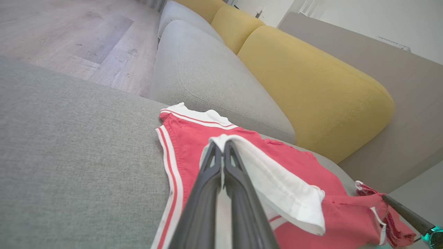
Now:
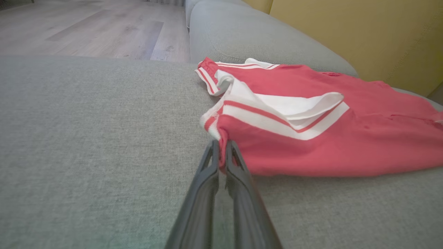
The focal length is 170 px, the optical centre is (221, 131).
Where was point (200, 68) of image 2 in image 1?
[162, 126]
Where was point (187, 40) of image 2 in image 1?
[155, 49]
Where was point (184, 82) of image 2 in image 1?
[141, 138]
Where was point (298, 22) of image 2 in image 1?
[259, 72]
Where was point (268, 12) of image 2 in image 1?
[237, 53]
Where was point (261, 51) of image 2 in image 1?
[224, 97]
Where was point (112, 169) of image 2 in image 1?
out of view
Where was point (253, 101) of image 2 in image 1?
hidden
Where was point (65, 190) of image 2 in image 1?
out of view
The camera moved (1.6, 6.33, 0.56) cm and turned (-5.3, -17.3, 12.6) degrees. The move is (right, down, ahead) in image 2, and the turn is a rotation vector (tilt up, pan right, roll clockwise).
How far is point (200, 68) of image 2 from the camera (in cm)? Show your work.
Same point in image 1: (162, 126)
Lens distortion: small
With the camera's turn undone = (162, 126) rotated by (5.3, 17.3, -12.6) degrees = (214, 118)
Parallax in y = 118 - 68 = 50 px
Pixels from centre = 118 - 131 = -13 px
Depth = (focal length * move down - pixels from centre * move ahead) / parallax = (170 * 6.33 - (-13) * 0.56) / 50 = (1076.1 - (-7.28)) / 50 = 1083.38 / 50 = 21.7 cm
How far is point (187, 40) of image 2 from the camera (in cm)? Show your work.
Same point in image 1: (155, 49)
Lens distortion: small
With the camera's turn undone = (155, 49) rotated by (5.3, 17.3, -12.6) degrees = (190, 47)
Parallax in y = 47 - 40 = 7 px, too small to triangulate
Depth: about 151.7 cm
